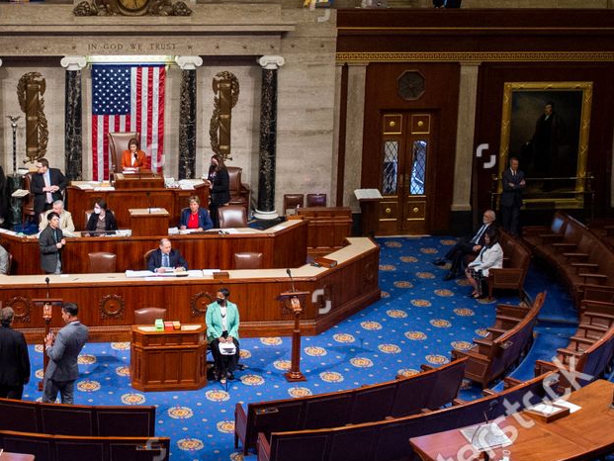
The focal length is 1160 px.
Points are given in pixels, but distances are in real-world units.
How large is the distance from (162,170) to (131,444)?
982 centimetres

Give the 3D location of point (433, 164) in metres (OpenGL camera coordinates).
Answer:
(2.11, 1.12, -19.95)

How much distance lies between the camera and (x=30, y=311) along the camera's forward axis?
1375cm

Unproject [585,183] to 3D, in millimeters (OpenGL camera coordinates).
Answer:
(4711, 826, -20582)

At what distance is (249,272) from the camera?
14700mm

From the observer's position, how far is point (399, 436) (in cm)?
1022

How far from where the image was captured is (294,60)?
18.8 meters

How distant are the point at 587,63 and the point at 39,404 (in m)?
13.1

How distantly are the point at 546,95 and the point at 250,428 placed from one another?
37.1ft

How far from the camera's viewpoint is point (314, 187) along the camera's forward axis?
19.3m

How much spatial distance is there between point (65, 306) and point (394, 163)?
9842mm

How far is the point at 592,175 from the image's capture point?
20.6m

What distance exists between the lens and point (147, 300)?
1413 cm

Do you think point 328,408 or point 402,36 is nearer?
point 328,408

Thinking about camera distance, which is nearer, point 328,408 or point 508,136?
point 328,408

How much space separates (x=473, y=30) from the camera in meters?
19.4

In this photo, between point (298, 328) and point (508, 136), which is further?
point (508, 136)

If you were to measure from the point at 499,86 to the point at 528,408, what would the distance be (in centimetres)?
1012

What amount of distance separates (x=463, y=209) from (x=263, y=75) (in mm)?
4177

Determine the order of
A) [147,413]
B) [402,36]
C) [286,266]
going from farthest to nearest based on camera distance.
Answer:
[402,36]
[286,266]
[147,413]

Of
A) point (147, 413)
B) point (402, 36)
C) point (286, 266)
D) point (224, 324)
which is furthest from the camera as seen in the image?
point (402, 36)

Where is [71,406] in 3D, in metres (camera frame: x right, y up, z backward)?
(-2.06, -1.54, -10.11)

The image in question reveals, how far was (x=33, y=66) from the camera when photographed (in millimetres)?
18031
